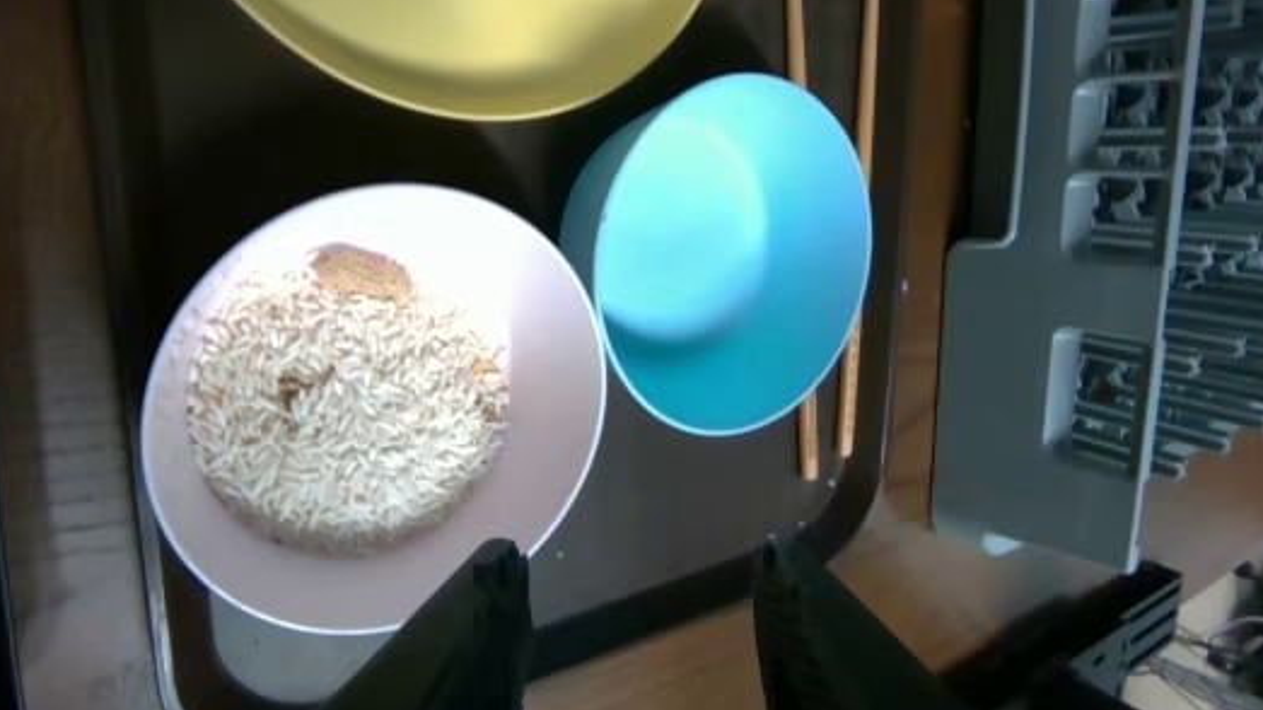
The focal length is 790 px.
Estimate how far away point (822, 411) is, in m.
0.361
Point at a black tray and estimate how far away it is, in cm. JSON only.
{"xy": [233, 134], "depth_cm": 21.3}
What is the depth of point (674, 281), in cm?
30.2
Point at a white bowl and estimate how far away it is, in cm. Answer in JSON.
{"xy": [464, 242], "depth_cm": 23.3}
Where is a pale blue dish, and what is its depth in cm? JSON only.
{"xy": [716, 216], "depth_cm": 30.6}
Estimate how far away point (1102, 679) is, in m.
0.532
